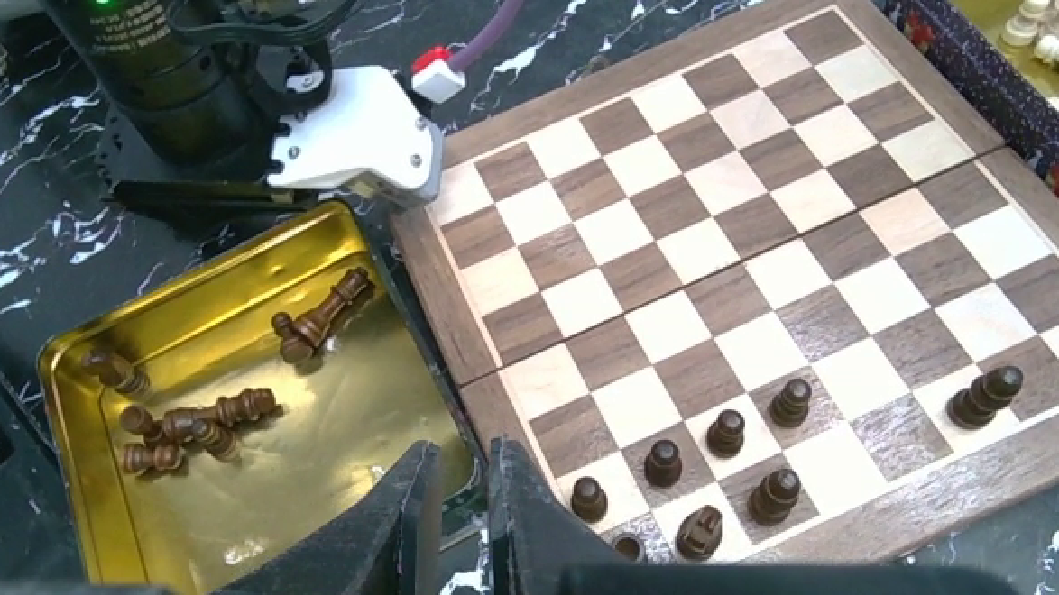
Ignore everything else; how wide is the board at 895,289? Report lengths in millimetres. approximately 284 millimetres
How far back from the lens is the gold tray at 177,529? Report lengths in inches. approximately 14.9 inches
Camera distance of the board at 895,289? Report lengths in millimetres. approximately 350 millimetres
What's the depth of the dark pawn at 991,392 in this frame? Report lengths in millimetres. approximately 292 millimetres
